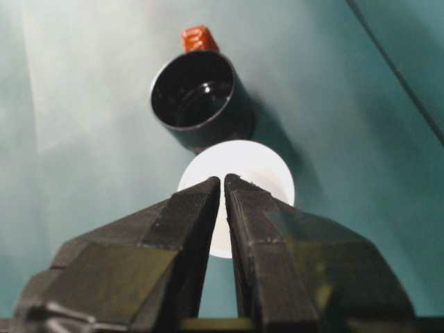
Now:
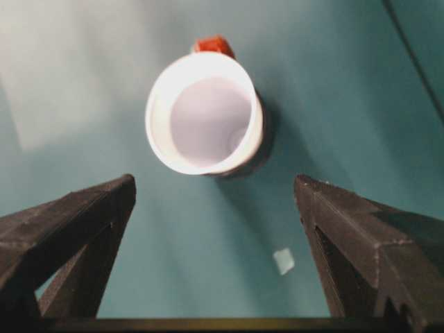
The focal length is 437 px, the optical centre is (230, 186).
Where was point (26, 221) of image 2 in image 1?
on the gripper
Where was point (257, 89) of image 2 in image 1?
[243, 84]
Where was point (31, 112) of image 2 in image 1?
[51, 119]
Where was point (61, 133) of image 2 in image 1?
[72, 133]
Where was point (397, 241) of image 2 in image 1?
on the gripper
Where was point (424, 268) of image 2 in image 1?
on the gripper
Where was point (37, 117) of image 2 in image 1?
[55, 122]
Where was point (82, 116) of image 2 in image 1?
[92, 118]
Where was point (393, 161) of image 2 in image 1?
[367, 133]
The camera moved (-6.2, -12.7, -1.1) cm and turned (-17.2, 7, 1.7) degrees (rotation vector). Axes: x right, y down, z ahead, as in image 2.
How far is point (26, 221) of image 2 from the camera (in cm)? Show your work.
Match in image 1: it moves with the camera, so can't triangulate
Depth ≈ 7.7 cm
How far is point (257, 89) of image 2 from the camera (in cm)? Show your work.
Match in image 1: (243, 84)
Lens distortion: small
Without the rotation = (243, 84) rotated by (17.2, -7, -1.7) degrees = (182, -70)
Shift in y = -70 - 89 = -159 px
Pixels from centre = -70 - 186 = -256 px
Depth = (focal length × move down - pixels from centre × move ahead) / shift = (437 × (-12.7) - (-256) × (-1.1)) / (-159) = (-5549.9 - 281.6) / (-159) = -5831.5 / (-159) = 36.7 cm
